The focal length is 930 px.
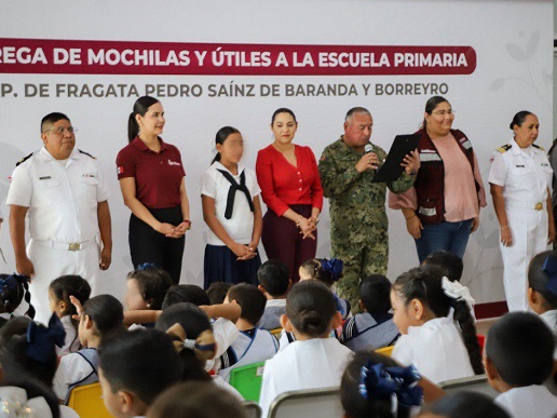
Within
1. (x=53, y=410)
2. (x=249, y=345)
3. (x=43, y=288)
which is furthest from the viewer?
(x=43, y=288)

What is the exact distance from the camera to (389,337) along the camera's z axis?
3.64 metres

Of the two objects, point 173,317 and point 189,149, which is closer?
point 173,317

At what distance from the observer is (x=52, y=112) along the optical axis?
17.5ft

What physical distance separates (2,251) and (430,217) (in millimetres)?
2684

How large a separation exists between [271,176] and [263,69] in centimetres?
76

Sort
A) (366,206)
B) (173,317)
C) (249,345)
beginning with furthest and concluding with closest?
(366,206), (249,345), (173,317)

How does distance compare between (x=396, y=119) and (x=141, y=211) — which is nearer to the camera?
(x=141, y=211)

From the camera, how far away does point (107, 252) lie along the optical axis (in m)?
5.22

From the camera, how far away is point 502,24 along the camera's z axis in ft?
22.3

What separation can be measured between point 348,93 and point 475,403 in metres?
4.80

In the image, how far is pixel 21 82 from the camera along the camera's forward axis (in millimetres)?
5420

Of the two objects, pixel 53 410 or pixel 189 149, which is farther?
pixel 189 149

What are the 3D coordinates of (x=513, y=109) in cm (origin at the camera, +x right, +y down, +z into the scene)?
(173, -73, 682)

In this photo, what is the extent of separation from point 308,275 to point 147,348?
7.04 feet

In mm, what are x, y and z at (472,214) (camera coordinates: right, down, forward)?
(1284, 36, 6147)

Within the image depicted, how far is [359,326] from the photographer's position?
3.70 metres

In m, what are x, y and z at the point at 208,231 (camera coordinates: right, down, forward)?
(-0.44, 0.14, 5.82)

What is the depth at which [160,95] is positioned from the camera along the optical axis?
5.77 meters

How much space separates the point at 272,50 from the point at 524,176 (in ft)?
6.23

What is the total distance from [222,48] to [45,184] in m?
1.55

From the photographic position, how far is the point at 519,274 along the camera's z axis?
6.36m

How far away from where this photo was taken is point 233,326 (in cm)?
329
